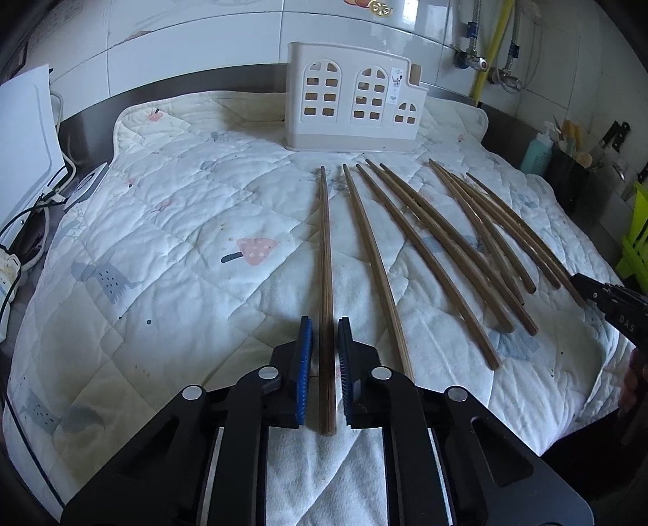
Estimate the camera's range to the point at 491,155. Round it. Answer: 44 cm
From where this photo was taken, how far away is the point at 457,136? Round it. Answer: 46 cm
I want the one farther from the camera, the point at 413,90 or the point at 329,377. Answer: the point at 413,90
